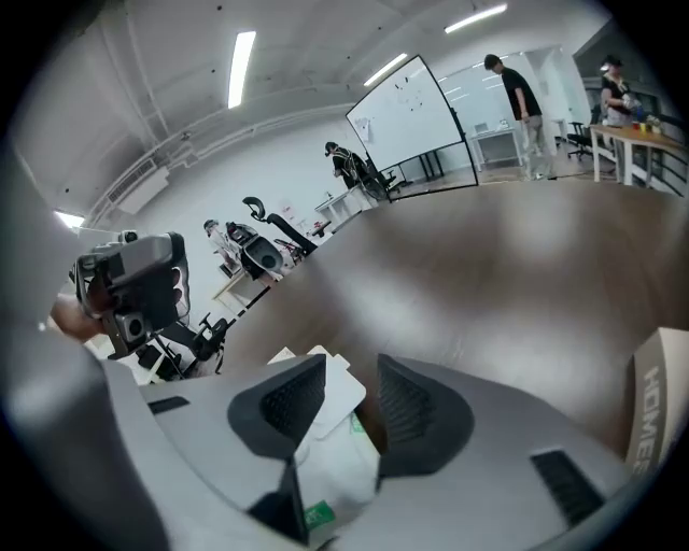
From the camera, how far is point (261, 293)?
About 3.04 m.
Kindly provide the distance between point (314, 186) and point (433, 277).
I get 3.85 m.
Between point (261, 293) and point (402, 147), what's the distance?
Roughly 3.34 m.
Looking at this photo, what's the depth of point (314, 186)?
About 3.36 m.
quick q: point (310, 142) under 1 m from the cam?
nope
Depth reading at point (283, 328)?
About 0.31 m from the camera.
